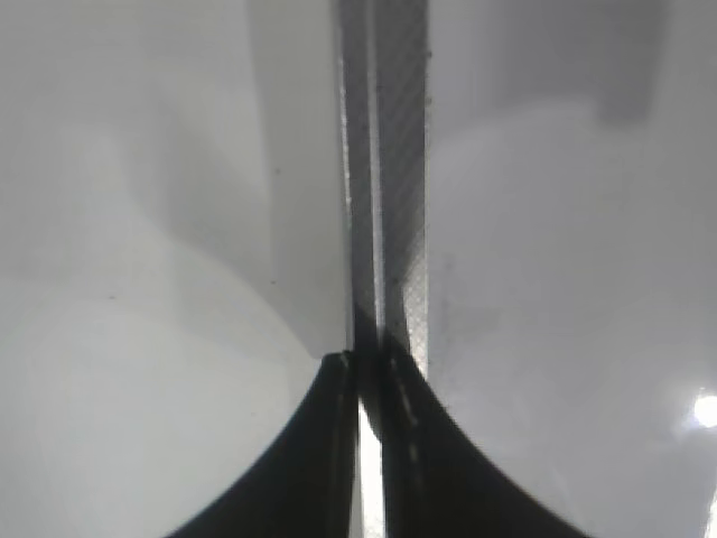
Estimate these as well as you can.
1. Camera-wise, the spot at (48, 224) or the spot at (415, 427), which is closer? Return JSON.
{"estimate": "spot at (415, 427)"}
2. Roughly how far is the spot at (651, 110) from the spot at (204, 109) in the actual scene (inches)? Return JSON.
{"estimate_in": 4.1}
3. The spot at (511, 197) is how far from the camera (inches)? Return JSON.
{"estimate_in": 5.4}
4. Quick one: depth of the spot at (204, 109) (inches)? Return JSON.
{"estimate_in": 5.0}
